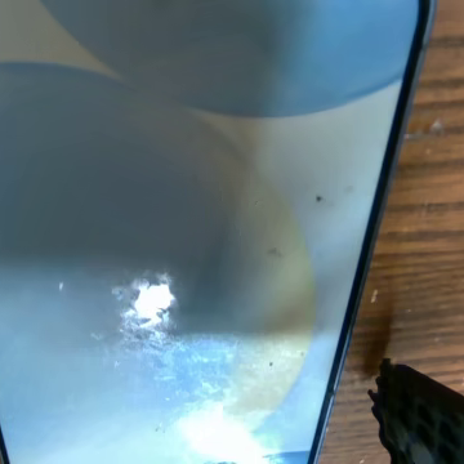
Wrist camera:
Relative to the gripper's current aim, how far over and up or down is the phone?

0 cm left; 6 cm up

distance camera the phone

around 7 cm

